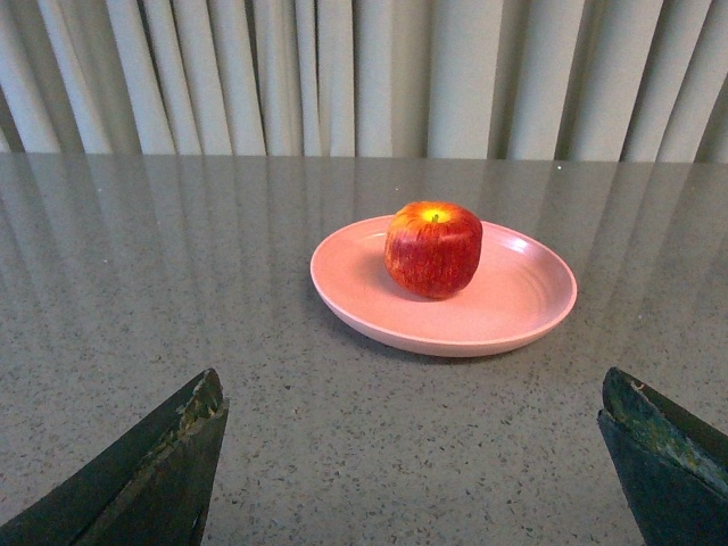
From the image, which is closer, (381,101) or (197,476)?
(197,476)

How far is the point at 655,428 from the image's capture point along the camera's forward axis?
8.1 cm

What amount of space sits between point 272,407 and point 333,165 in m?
0.491

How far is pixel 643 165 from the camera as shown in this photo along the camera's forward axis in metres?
0.714

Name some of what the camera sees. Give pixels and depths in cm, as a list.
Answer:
- apple [432,249]: 30.7 cm
- plate [518,298]: 34.5 cm

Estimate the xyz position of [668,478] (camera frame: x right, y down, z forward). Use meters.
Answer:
(0.053, 0.035, 0.079)

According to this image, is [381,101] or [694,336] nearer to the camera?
[694,336]

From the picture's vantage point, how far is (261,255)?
41.8 cm

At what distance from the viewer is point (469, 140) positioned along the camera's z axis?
2.345ft

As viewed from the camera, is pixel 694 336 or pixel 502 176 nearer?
pixel 694 336

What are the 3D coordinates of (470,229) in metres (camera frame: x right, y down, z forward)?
(0.074, -0.035, 0.316)

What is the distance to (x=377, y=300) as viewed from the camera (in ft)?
1.123

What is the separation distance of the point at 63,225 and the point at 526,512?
0.500 meters

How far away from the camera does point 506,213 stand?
1.738 ft

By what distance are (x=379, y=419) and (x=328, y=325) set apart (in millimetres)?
92

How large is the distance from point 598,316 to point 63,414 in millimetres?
358

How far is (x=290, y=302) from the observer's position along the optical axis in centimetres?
34.8

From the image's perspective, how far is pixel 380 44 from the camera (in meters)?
0.635
